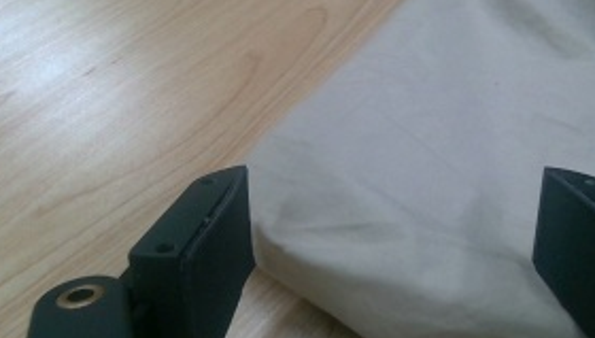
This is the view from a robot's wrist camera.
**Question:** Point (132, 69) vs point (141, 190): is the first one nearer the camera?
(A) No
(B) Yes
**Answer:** A

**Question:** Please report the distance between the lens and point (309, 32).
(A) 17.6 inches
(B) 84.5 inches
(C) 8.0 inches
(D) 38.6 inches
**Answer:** C

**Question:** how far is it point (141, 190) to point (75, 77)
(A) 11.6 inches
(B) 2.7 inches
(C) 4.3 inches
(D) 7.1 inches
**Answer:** B

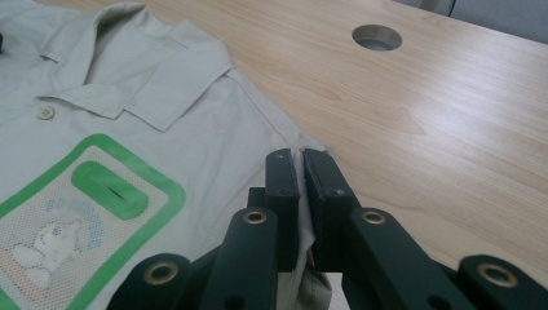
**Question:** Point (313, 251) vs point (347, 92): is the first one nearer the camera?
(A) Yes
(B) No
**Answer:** A

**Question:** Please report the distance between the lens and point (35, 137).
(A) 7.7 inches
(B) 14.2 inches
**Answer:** A

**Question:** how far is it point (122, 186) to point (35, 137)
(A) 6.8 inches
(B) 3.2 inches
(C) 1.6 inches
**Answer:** B

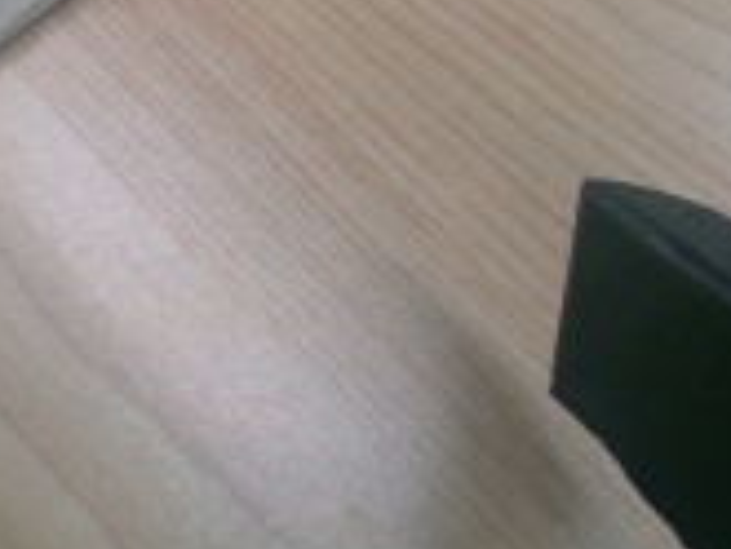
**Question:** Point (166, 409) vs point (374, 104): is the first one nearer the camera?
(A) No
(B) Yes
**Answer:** B

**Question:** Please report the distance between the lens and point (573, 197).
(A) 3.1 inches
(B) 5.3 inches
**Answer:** B

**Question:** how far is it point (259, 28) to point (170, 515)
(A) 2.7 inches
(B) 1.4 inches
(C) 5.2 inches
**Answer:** A

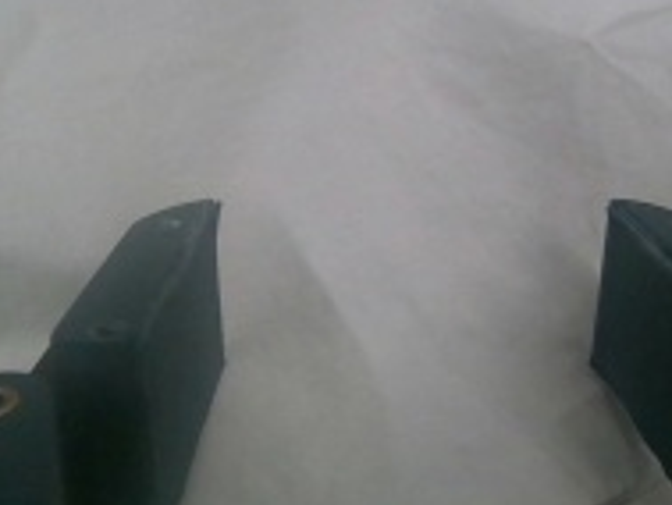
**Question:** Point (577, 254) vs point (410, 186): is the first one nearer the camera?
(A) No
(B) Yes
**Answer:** B

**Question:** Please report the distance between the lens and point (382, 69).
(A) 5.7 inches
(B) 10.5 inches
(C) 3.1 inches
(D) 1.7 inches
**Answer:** A

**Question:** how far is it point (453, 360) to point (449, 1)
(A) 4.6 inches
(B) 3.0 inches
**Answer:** B

